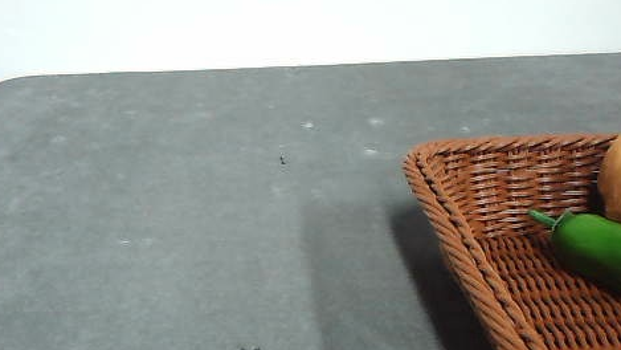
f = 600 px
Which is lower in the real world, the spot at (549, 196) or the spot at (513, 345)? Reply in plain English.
The spot at (549, 196) is lower.
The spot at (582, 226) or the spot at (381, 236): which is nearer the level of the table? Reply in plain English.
The spot at (381, 236) is lower.
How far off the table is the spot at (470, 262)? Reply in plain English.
It's 63 millimeters up.
